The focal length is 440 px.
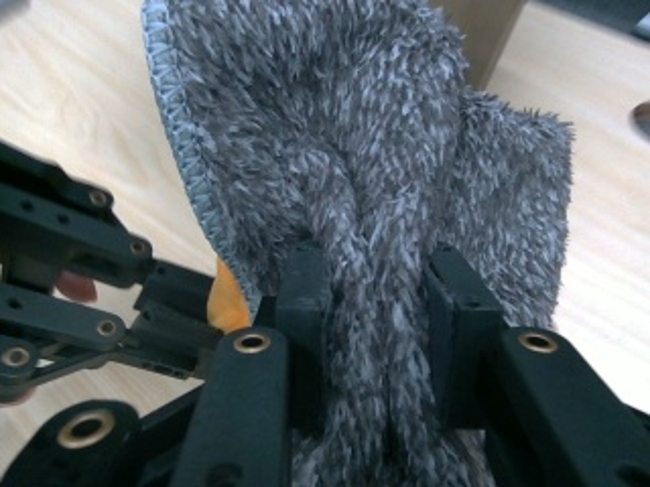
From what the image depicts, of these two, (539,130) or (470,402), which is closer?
(470,402)

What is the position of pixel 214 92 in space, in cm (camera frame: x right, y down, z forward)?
(-2.3, -3.2, 9.3)

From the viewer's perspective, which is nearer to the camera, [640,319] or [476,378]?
[476,378]

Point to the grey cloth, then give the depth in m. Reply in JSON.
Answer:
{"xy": [360, 132], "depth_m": 0.102}

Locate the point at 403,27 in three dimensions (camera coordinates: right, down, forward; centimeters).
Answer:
(1.9, -5.2, 10.5)

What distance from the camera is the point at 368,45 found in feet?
0.340

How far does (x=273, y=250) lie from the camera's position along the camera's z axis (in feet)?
0.314

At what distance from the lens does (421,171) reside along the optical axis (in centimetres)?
9.7

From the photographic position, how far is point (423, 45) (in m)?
0.104

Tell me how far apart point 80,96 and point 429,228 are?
35.3 cm

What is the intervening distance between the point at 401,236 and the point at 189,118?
0.050m

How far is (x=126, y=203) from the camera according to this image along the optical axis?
11.52 inches

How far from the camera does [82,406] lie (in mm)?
62

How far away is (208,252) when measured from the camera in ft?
0.891

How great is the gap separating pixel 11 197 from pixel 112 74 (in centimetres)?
27.4

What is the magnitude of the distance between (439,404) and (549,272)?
0.061 meters

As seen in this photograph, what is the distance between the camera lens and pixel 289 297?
78 millimetres

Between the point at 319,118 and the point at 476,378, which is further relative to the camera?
the point at 319,118
